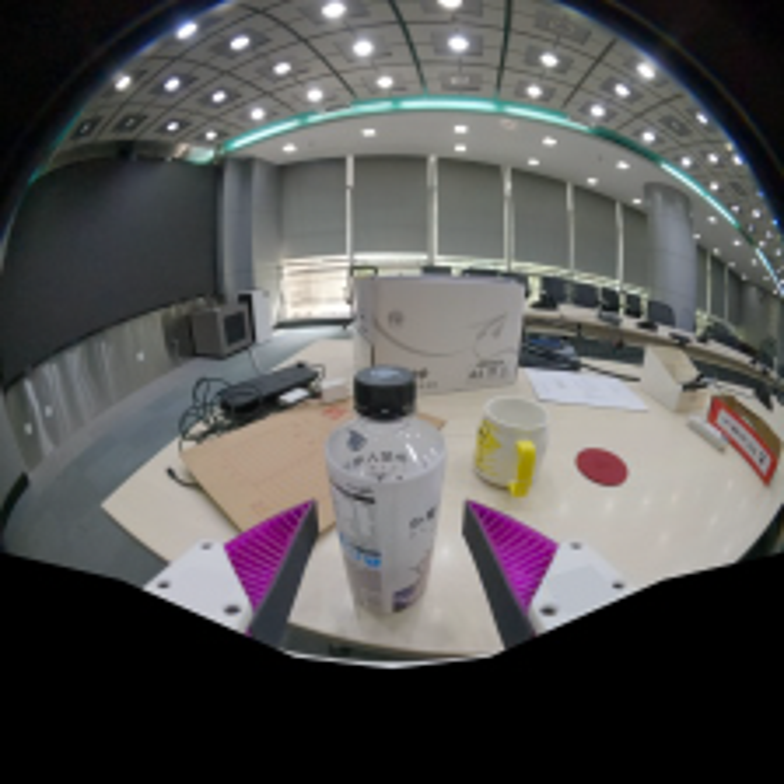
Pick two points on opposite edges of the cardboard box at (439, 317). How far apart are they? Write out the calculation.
Physical span ≈ 21.0 cm
Opposite edges: (439, 278), (439, 390)
Span in the image = 390 - 278 = 112 px
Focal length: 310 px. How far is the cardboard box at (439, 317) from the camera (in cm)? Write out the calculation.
Depth = focal length · physical span / span in the image = 310 · 21.0 / 112 = 58.1 cm
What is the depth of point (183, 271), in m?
3.02
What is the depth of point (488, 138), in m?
2.94
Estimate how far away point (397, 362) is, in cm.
54.2
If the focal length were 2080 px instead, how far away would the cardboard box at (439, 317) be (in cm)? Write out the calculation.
Depth = focal length · physical span / span in the image = 2080 · 21.0 / 112 = 390.0 cm
